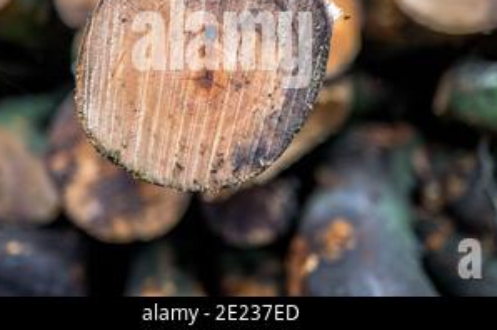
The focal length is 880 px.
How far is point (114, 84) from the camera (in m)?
0.81
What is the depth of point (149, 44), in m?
0.80
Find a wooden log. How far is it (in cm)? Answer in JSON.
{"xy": [192, 77], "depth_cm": 80.4}
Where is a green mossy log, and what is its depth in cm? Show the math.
Pixel: (361, 220)
Edges: (344, 294), (384, 125)
Span in the image = sqrt((384 - 344)**2 + (294 - 125)**2) = 174 px
Actual span ~ 22.5 cm
Depth = focal length * actual span / span in the image = 880 * 22.5 / 174 = 113.8 cm
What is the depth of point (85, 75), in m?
0.81
